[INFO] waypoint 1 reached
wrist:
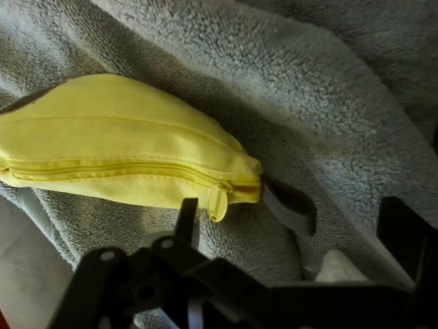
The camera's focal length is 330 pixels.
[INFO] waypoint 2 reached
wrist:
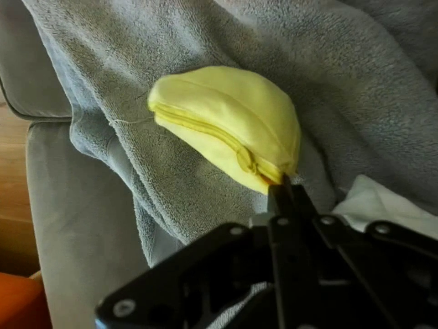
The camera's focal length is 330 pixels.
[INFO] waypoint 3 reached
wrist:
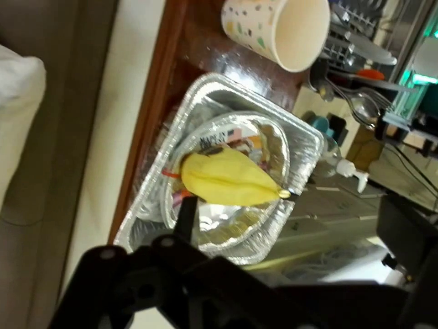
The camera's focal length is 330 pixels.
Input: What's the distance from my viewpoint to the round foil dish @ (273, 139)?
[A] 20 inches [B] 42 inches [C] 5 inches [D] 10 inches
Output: A
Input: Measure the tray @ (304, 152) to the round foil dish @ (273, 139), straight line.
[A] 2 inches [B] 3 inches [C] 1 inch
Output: B
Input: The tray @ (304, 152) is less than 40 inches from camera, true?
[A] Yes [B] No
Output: A
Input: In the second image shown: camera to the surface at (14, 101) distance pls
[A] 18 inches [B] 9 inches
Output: A
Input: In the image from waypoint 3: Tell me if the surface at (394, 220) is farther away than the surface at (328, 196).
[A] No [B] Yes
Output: A
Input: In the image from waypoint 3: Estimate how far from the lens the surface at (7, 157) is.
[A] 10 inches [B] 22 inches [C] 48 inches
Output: B
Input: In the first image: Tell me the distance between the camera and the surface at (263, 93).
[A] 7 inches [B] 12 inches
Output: A
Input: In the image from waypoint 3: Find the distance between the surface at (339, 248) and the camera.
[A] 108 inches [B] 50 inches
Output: B
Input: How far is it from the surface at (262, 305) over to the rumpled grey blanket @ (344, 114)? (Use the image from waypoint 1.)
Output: 4 inches
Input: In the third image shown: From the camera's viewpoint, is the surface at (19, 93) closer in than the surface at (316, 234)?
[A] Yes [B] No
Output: A
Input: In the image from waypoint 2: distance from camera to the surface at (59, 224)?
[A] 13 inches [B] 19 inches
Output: B
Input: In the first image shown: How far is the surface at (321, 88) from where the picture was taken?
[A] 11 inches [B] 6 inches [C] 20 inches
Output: B
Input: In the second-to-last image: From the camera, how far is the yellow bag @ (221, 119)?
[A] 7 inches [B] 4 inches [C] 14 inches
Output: A
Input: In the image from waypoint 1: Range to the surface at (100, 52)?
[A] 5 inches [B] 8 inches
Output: B
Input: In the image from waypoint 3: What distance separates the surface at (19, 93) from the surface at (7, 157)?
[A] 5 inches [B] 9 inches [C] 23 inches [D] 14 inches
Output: A
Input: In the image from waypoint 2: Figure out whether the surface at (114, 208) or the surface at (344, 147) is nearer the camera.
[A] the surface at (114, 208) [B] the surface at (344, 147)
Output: B
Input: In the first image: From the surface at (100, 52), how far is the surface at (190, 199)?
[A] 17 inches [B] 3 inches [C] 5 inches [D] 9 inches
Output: C
